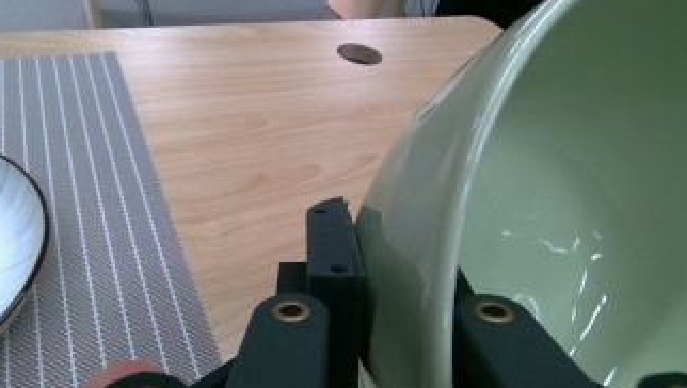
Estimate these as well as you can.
The 3D distance between the bowl at (x=617, y=171) and point (x=173, y=265) comes to 21.5 cm.
Relative to the camera, point (x=218, y=9) sits at a depth of 208.5 cm.
From the look of it, the bowl at (x=617, y=171) is 16.6 cm from the camera.
